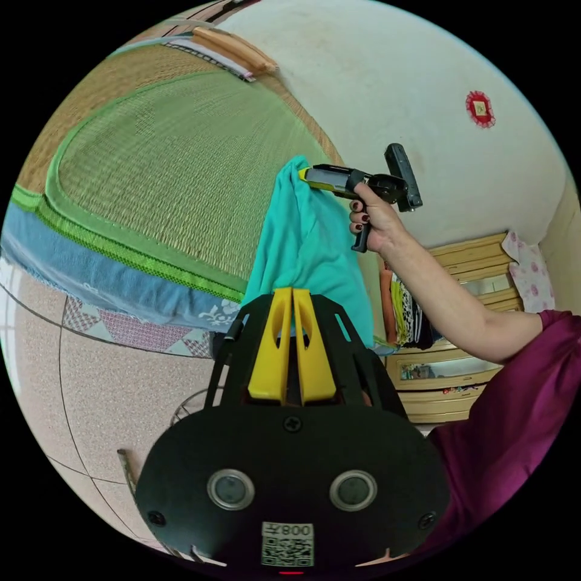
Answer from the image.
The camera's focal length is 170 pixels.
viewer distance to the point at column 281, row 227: 12.8 inches.
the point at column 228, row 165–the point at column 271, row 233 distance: 6.9 inches.
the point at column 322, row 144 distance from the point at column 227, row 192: 40.1 inches.
